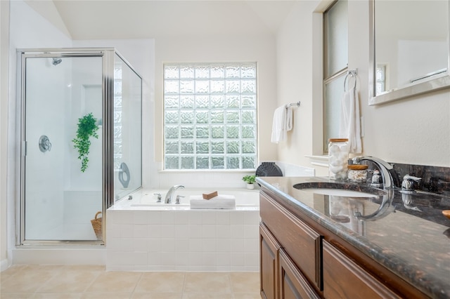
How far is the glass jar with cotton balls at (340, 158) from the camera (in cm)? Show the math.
Opposite edges: (338, 138), (338, 179)
True size ≈ 23.7 cm
Size in pixels = 179 - 138 = 41 px
Focal length ≈ 240 px
Distance from the camera = focal length · true size / size in pixels = 240 · 23.7 / 41 = 138.7 cm
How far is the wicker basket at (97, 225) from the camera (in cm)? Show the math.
Opposite edges: (98, 211), (99, 239)
True size ≈ 28.1 cm
Size in pixels = √((99 - 98)² + (239 - 211)²) = 28 px
Distance from the camera = focal length · true size / size in pixels = 240 · 28.1 / 28 = 240.9 cm
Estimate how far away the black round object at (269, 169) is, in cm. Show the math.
Opposite edges: (255, 172), (282, 172)
True size ≈ 34.5 cm
Size in pixels = 282 - 255 = 27 px
Distance from the camera = focal length · true size / size in pixels = 240 · 34.5 / 27 = 306.7 cm
